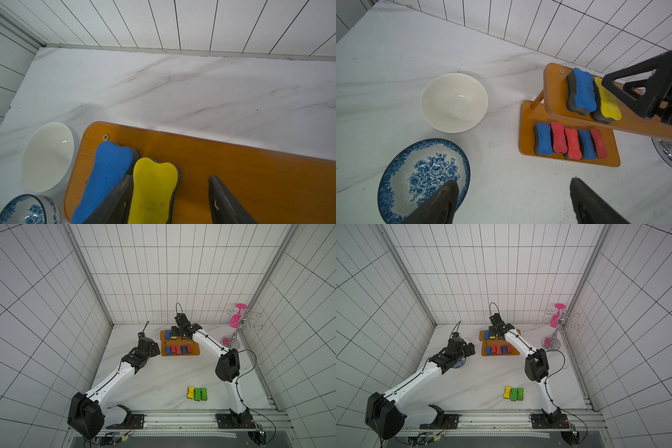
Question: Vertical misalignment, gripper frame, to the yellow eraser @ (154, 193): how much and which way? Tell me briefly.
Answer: 1.3cm down.

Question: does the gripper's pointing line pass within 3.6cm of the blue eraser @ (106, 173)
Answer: nope

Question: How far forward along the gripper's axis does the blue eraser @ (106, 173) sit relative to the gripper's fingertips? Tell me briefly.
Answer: Approx. 1.5cm.

